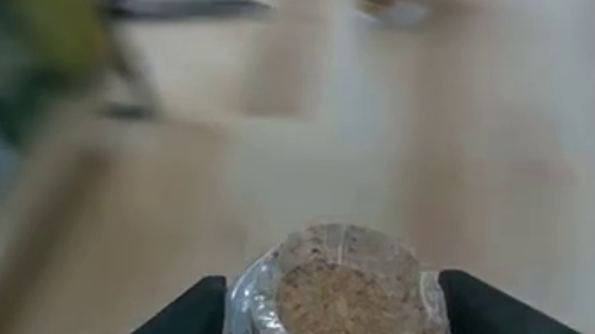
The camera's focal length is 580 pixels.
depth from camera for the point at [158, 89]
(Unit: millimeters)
around 359 mm

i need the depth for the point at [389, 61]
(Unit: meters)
around 0.351 m

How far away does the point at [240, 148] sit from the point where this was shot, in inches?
around 12.4 in

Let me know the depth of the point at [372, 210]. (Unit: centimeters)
around 27.6 cm

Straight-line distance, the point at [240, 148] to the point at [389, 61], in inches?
around 4.2 in

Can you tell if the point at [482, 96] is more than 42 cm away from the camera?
no

